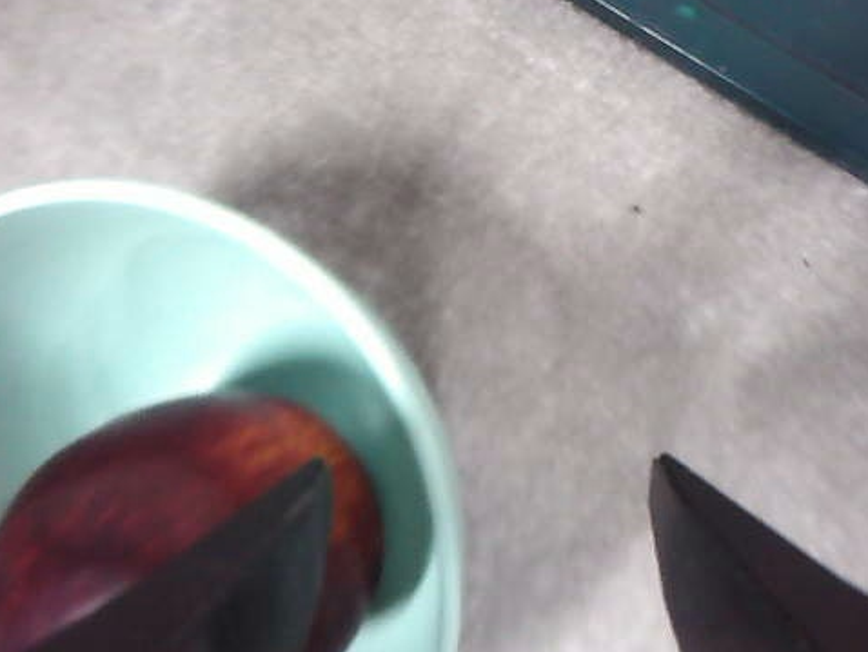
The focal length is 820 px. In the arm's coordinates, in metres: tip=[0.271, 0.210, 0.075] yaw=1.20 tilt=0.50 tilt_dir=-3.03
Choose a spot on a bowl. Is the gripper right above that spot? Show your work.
Bowl: pixel (62, 307)
Spot straight below the gripper: (545, 446)
Gap right in the image ≈ -0.091 m
Gap up in the image ≈ 0.027 m
Image right, in the arm's axes = (cos(yaw), sin(yaw)) = (cos(1.20), sin(1.20)) = (0.362, 0.932)
Image up, in the arm's axes = (-sin(yaw), cos(yaw)) = (-0.932, 0.362)
Move = gap right * image right + gap up * image up = -0.091 * (0.362, 0.932) + 0.027 * (-0.932, 0.362) = (-0.058, -0.075) m
Goal = tip + move = (0.271, 0.210) + (-0.058, -0.075) = (0.213, 0.135) m
Distance to move = sqrt((-0.058)^2 + (-0.075)^2) = 0.095 m
Lined up (within 0.02 m)? 0.095 >= 0.02, so no
